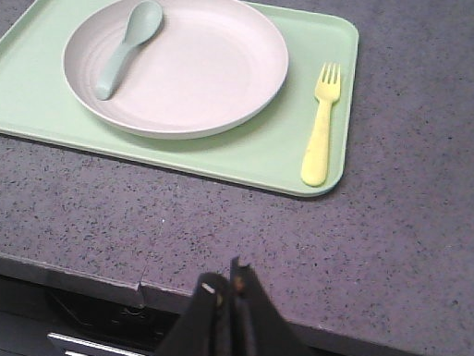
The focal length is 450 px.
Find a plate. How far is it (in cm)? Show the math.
Location: (213, 67)
Edges: (63, 64), (287, 64)
Apparent size = 287 − 63 = 224 px
Physical size ≈ 22.2 cm
Distance from the camera = focal length × physical size ÷ apparent size = 450 × 22.2 ÷ 224 = 44.6 cm
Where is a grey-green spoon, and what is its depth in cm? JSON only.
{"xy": [145, 18], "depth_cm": 51.4}
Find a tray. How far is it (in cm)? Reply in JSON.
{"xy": [16, 94], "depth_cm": 45.9}
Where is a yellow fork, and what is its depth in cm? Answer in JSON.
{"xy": [313, 169], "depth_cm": 39.7}
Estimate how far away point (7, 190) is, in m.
0.39
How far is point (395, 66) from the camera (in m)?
0.50
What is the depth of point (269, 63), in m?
0.48
